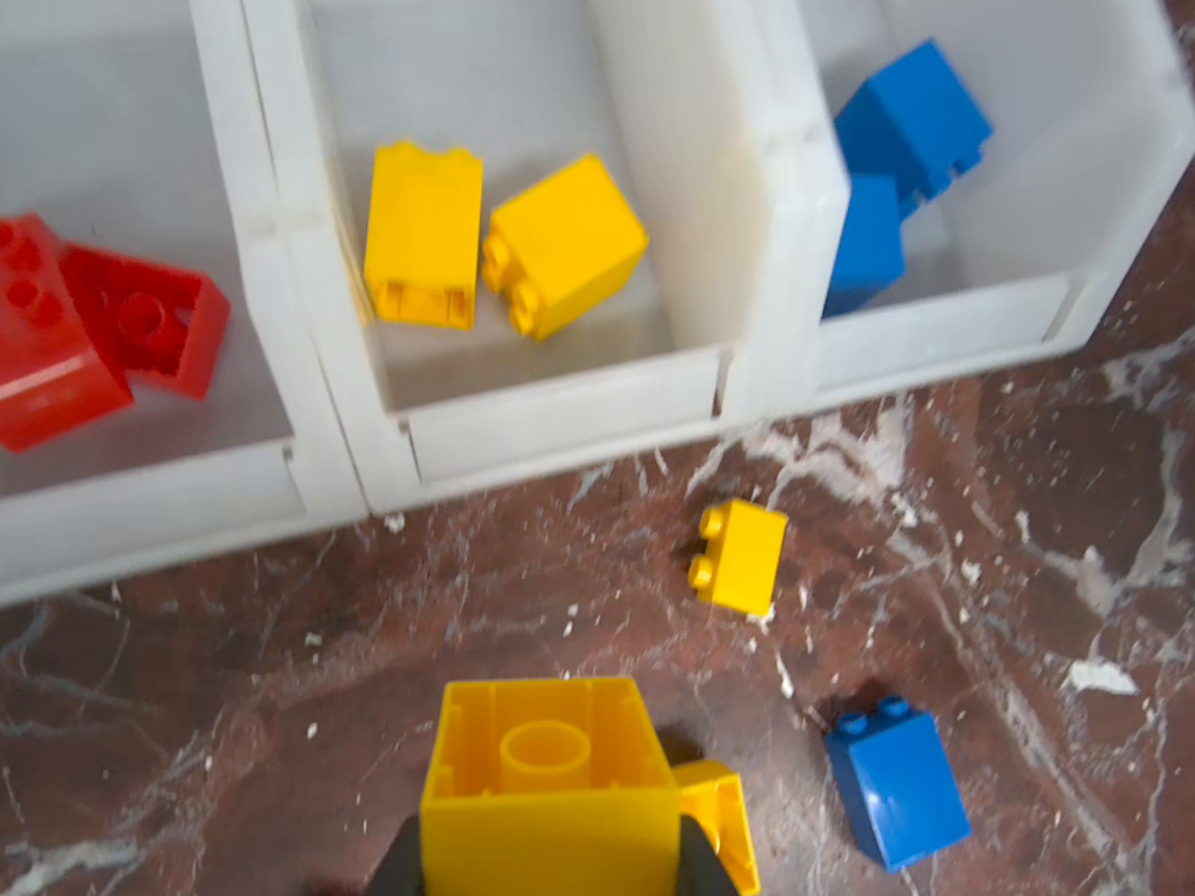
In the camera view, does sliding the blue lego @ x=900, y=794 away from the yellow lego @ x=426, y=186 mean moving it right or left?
Right
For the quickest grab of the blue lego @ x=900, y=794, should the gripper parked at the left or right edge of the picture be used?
Right
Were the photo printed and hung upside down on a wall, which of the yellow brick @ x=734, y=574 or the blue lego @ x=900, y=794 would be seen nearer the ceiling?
The blue lego
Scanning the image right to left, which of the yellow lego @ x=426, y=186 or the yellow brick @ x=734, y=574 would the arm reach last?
The yellow lego
